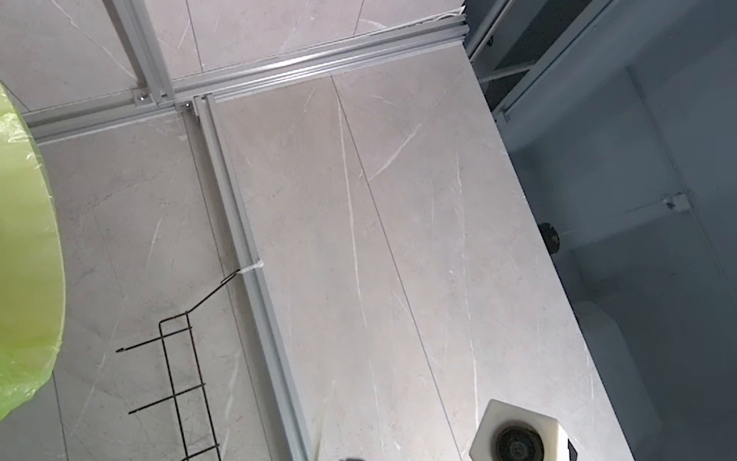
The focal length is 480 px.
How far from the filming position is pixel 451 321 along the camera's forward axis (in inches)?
29.41

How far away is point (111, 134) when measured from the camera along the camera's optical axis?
2.332 feet

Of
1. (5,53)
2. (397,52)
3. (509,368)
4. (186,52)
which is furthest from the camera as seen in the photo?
(397,52)

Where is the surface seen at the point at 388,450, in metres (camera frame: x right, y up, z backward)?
(0.025, -0.289, -0.683)

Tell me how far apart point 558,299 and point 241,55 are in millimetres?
613

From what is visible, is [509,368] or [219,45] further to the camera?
[509,368]

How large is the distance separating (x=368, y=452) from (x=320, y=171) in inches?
15.66

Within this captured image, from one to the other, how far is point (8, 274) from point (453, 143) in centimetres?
65.0

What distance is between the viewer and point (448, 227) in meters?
0.785

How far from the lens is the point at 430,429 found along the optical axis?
0.702 metres

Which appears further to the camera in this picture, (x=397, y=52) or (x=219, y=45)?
(x=397, y=52)

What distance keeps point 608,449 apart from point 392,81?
63.2 centimetres

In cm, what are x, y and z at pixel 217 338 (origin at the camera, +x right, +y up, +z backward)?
(-21.9, -14.4, -67.2)

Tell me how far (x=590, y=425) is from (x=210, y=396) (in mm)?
559

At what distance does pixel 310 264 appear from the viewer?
726 millimetres

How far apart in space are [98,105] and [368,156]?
1.391 ft

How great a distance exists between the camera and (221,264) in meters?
0.698

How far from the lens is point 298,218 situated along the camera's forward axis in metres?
0.740

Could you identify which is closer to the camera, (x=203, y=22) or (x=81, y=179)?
(x=203, y=22)

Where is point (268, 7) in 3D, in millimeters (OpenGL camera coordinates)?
(-141, 288, -648)

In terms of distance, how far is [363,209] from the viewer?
76.5 cm

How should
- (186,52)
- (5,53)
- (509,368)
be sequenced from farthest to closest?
(509,368)
(186,52)
(5,53)

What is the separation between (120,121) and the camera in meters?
0.709
